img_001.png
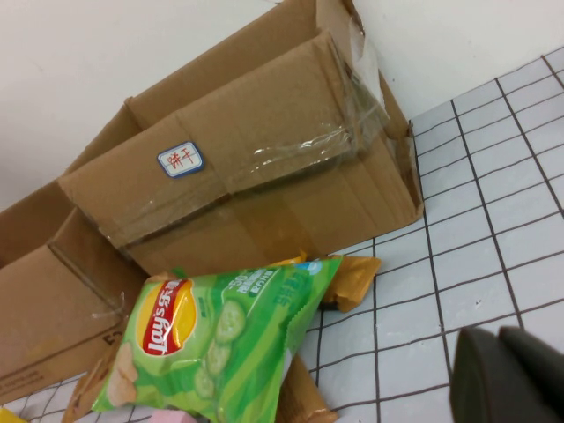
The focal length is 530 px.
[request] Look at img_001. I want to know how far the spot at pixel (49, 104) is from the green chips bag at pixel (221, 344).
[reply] Roughly 41.5 cm in a straight line.
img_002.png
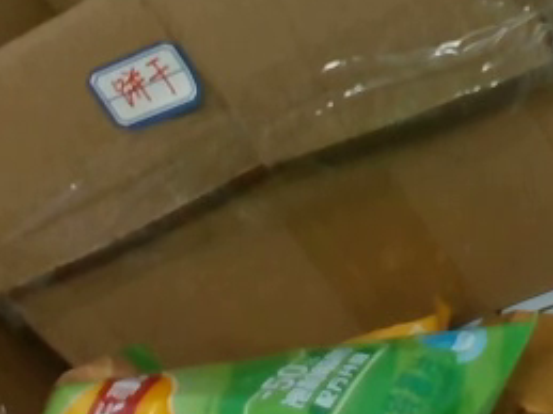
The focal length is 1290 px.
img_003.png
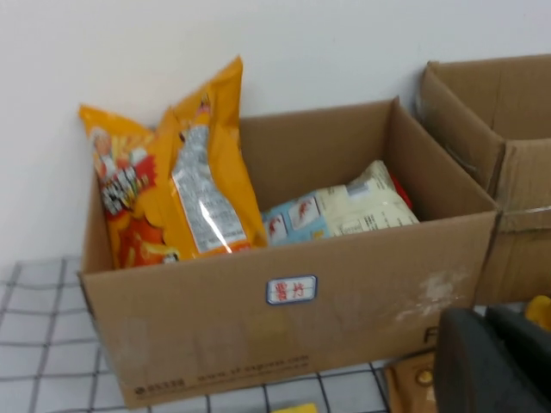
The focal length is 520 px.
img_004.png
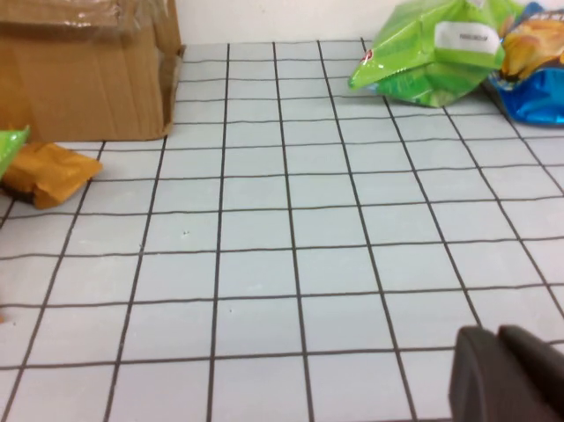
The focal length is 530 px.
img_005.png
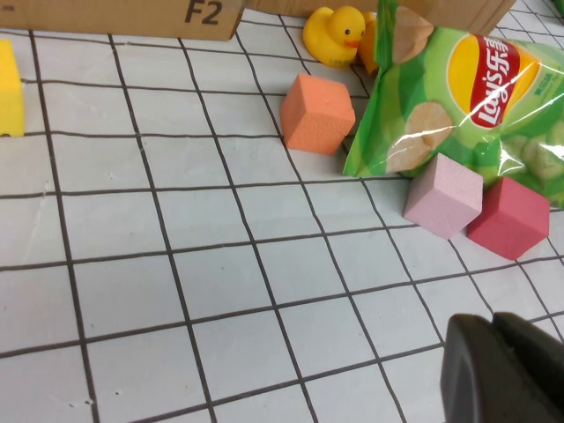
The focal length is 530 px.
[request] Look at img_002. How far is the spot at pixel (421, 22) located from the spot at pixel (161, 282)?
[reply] I get 16.0 cm.
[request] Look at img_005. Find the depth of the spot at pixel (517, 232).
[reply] The camera is 35.7 cm from the spot at pixel (517, 232).
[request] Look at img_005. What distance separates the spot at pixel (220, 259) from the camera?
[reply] I'd estimate 29.1 cm.
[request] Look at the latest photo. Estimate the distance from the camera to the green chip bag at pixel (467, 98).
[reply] Somewhere near 34.5 cm.
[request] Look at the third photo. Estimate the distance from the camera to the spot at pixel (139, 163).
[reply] About 42.4 cm from the camera.
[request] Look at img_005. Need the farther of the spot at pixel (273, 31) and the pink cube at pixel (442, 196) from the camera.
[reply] The spot at pixel (273, 31), by depth.
